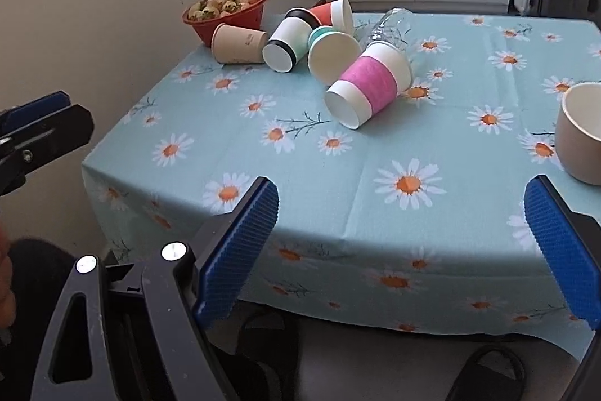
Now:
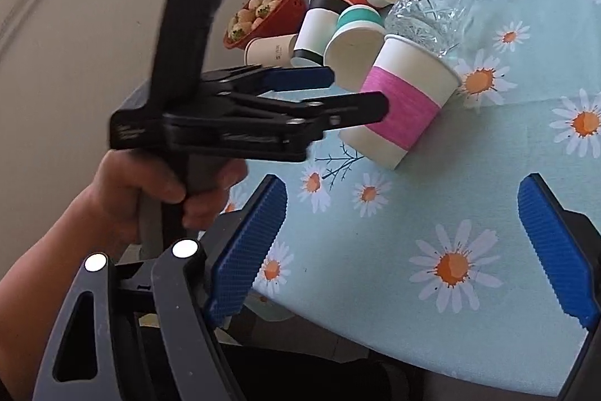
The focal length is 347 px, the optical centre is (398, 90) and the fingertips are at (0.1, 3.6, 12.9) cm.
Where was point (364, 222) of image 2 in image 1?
[329, 159]
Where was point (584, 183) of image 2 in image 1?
[490, 144]
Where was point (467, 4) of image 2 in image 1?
[409, 51]
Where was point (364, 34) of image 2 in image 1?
[347, 40]
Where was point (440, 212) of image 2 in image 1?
[395, 154]
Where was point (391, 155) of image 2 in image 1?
[360, 116]
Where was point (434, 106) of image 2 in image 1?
[396, 92]
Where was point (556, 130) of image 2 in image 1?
[471, 120]
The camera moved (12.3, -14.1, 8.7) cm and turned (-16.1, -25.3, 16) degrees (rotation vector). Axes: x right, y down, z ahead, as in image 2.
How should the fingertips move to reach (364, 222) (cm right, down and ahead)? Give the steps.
In image 1: (329, 159)
Lens distortion: small
With the camera's turn undone = (329, 159) rotated by (16.1, 25.3, -16) degrees = (492, 55)
Parallax in y = 55 - 222 = -167 px
Pixels from centre = 55 - 90 = -35 px
Depth = (focal length * move down - pixels from centre * move ahead) / parallax = (347 * (-14.1) - (-35) * 8.7) / (-167) = (-4892.7 - (-304.5)) / (-167) = -4588.2 / (-167) = 27.5 cm
Right of the camera ~ -2.9 cm
Down from the camera ~ 11.0 cm
From the fingertips = (right, down, depth) - fingertips = (-2.9, 11.0, 27.5) - (0.1, 3.6, 12.9) = (-3.0, 7.4, 14.6) cm
Between the fingers? no
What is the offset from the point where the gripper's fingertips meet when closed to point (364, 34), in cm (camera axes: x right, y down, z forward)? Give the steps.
In image 1: (347, 40)
Lens distortion: small
With the camera's turn undone = (347, 40) rotated by (16.1, 25.3, -16) degrees = (476, -74)
Parallax in x = 476 - 364 = 112 px
Pixels from centre = 476 - 398 = 78 px
Depth = (focal length * move right - pixels from centre * move ahead) / parallax = (347 * 12.3 - 78 * 8.7) / 112 = (4268.1 - 678.6) / 112 = 3589.5 / 112 = 32.0 cm
Right of the camera = (x - centre x) * depth / focal length = (364 - 398) * 32.0 / 347 = -3.1 cm
Down from the camera = (y - centre y) * depth / focal length = (34 - 90) * 32.0 / 347 = -5.2 cm
From the fingertips = (right, down, depth) - fingertips = (-3.1, -5.2, 32.0) - (0.1, 3.6, 12.9) = (-3.2, -8.8, 19.1) cm
Between the fingers? no
